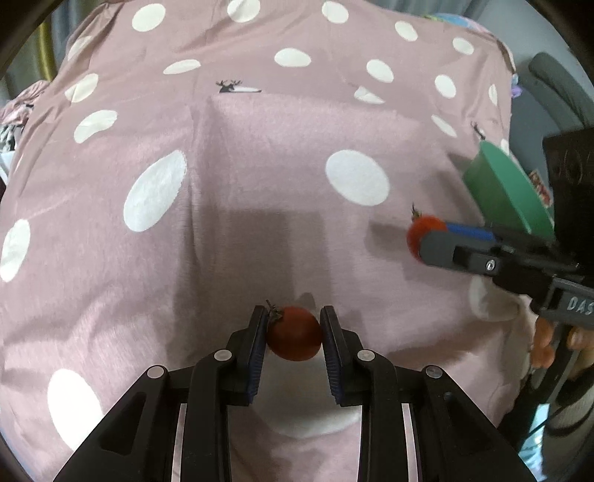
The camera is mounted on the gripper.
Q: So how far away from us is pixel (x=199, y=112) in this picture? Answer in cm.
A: 17.4 centimeters
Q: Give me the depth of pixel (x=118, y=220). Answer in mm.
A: 139 millimeters
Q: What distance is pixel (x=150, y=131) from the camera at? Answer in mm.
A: 177 millimeters
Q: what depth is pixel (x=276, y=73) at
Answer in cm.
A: 28.7 centimeters
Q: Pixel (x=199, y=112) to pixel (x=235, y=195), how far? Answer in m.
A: 0.099 meters
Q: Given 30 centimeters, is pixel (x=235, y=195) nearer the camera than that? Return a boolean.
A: true
